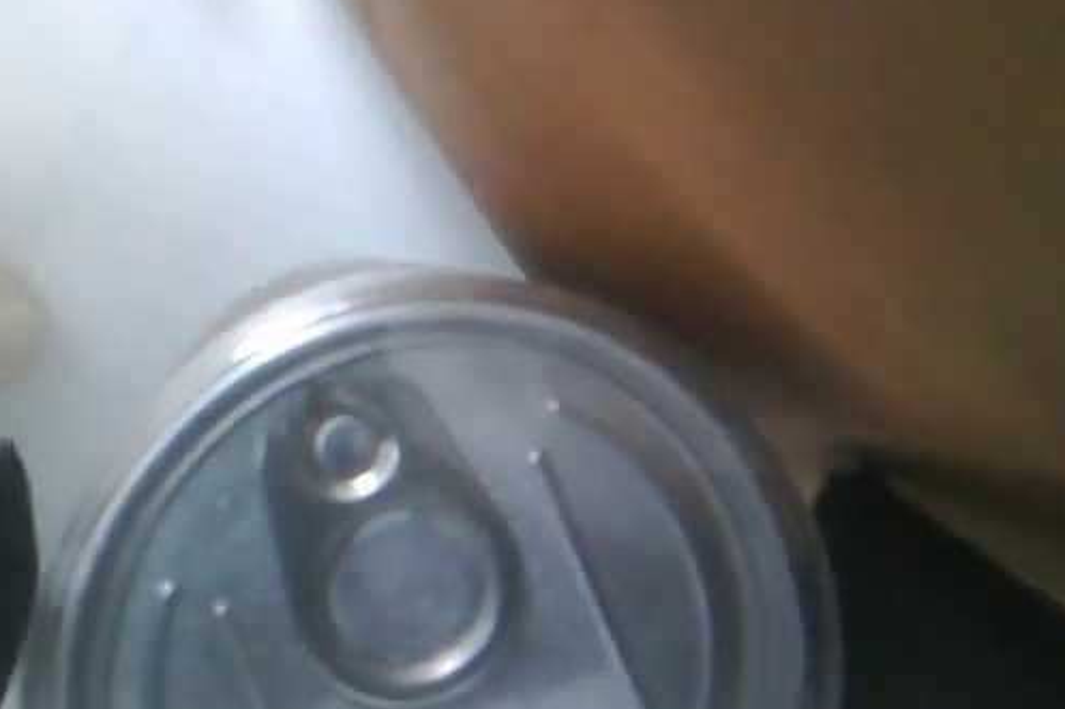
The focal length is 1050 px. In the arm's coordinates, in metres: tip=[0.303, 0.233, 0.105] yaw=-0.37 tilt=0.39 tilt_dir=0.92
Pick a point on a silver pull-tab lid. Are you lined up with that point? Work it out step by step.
Silver pull-tab lid: at (440, 568)
Where the gripper would land: (431, 564)
Error right in the picture ≈ -0.003 m
Error up in the picture ≈ 0.007 m
Picture right, in the arm's axes = (cos(yaw), sin(yaw)) = (cos(-0.37), sin(-0.37)) = (0.932, -0.362)
Picture up, in the arm's axes = (-sin(yaw), cos(yaw)) = (0.362, 0.932)
Move = error right × picture right + error up × picture up = -0.003 × (0.932, -0.362) + 0.007 × (0.362, 0.932) = (0.000, 0.008) m
Goal = tip + move = (0.303, 0.233) + (0.000, 0.008) = (0.303, 0.241) m
Distance to move = √(0.000² + 0.008²) = 0.008 m
Lined up (within 0.02 m)? 0.008 < 0.02, so yes
